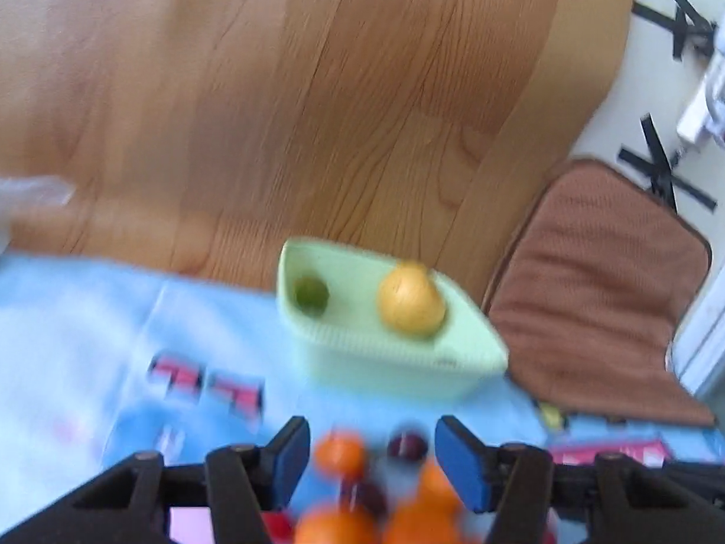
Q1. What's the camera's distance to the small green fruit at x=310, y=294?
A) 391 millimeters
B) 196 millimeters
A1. A

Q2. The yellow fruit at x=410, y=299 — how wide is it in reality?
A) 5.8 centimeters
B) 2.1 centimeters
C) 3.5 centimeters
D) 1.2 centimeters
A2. A

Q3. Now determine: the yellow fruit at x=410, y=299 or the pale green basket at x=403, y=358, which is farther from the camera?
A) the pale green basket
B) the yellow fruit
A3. B

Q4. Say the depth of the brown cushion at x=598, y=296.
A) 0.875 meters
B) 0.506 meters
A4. B

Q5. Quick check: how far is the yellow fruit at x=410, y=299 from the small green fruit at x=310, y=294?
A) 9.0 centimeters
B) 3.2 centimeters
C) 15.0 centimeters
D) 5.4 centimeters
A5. A

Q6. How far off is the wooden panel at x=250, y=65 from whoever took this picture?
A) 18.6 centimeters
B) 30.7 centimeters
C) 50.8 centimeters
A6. B

